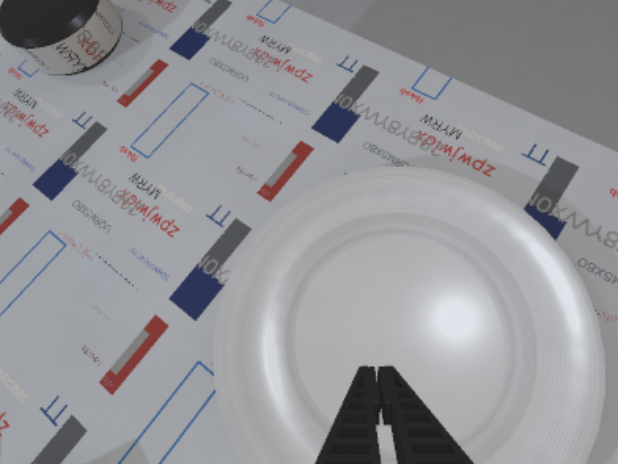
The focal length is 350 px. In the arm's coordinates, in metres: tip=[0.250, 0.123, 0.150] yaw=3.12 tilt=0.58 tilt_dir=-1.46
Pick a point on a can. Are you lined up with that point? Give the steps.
Can: at (60, 21)
Where the gripper would land: (376, 373)
Offset right in the picture ~ -0.229 m
Offset up in the picture ~ 0.254 m
Picture right, in the arm's axes = (cos(yaw), sin(yaw)) = (cos(3.12), sin(3.12)) = (-1.000, 0.022)
Picture up, in the arm's axes = (-sin(yaw), cos(yaw)) = (-0.022, -1.000)
Move = offset right * picture right + offset up * picture up = -0.229 * (-1.000, 0.022) + 0.254 * (-0.022, -1.000) = (0.223, -0.259) m
Goal = tip + move = (0.250, 0.123) + (0.223, -0.259) = (0.473, -0.136) m
Length of the move = sqrt(0.223**2 + (-0.259)**2) = 0.342 m
Lined up (within 0.02 m)? 0.342 >= 0.02, so no
